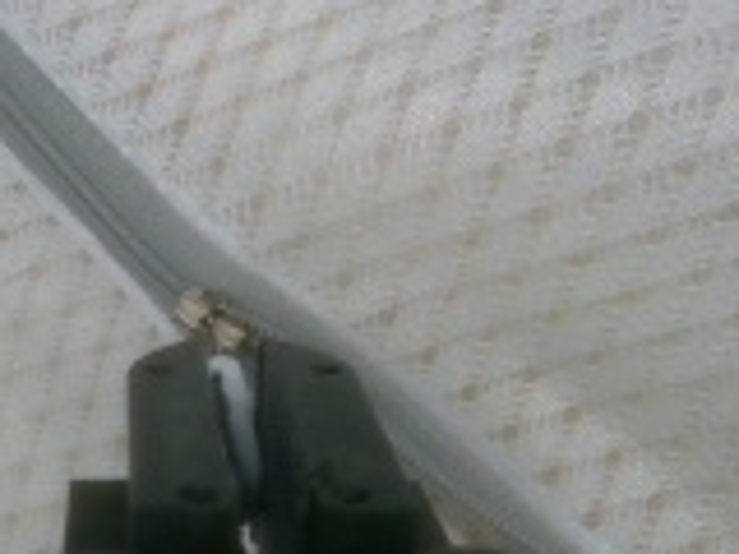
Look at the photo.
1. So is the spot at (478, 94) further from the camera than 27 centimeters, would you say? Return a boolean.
false
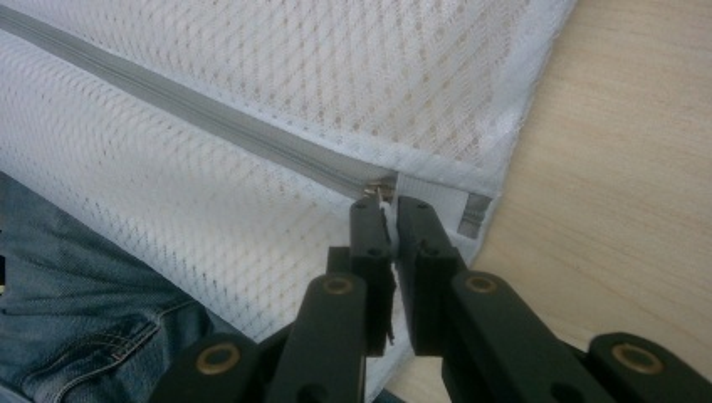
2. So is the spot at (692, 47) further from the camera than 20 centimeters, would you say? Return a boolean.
false
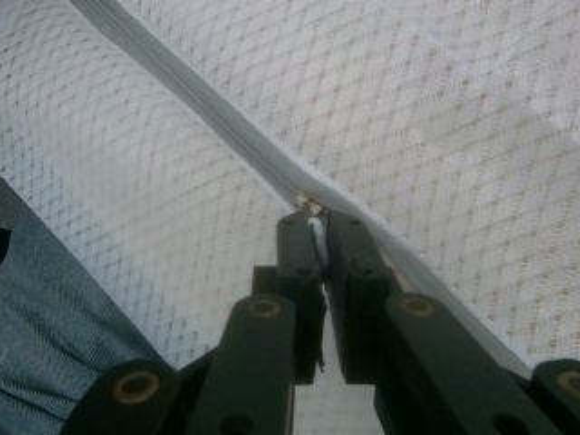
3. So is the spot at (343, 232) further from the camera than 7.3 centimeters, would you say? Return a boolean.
true
